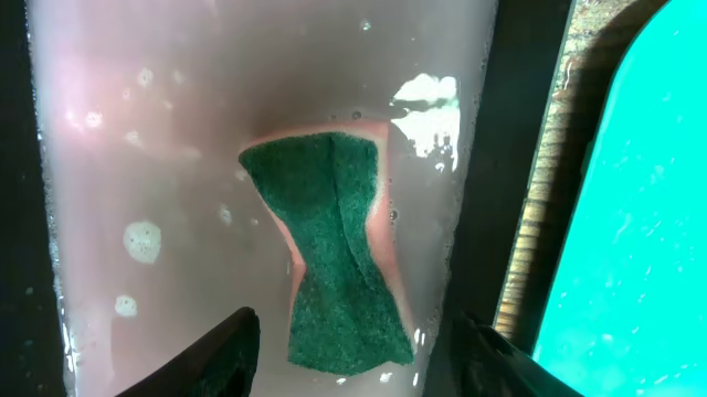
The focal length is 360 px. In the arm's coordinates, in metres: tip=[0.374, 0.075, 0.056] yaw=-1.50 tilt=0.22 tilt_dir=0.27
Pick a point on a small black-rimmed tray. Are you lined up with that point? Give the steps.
Small black-rimmed tray: at (514, 165)
Spot straight below the gripper: (354, 284)
Error right in the image ≈ 0.049 m
Error up in the image ≈ 0.040 m
Image right, in the arm's axes = (cos(yaw), sin(yaw)) = (cos(-1.50), sin(-1.50)) = (0.071, -0.997)
Image up, in the arm's axes = (-sin(yaw), cos(yaw)) = (0.997, 0.071)
Move = error right * image right + error up * image up = 0.049 * (0.071, -0.997) + 0.040 * (0.997, 0.071) = (0.043, -0.046) m
Goal = tip + move = (0.374, 0.075) + (0.043, -0.046) = (0.417, 0.029) m
Distance to move = sqrt(0.043^2 + (-0.046)^2) = 0.063 m
Lined up (within 0.02 m)? 0.063 >= 0.02, so no
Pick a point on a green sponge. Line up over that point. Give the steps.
Green sponge: at (330, 231)
Spot straight below the gripper: (354, 284)
Error right in the image ≈ -0.008 m
Error up in the image ≈ 0.019 m
Image right, in the arm's axes = (cos(yaw), sin(yaw)) = (cos(-1.50), sin(-1.50)) = (0.071, -0.997)
Image up, in the arm's axes = (-sin(yaw), cos(yaw)) = (0.997, 0.071)
Move = error right * image right + error up * image up = -0.008 * (0.071, -0.997) + 0.019 * (0.997, 0.071) = (0.018, 0.009) m
Goal = tip + move = (0.374, 0.075) + (0.018, 0.009) = (0.392, 0.084) m
Distance to move = sqrt(0.018^2 + 0.009^2) = 0.02012 m
Lined up before the move (within 0.02 m)? 0.02012 >= 0.02, so no
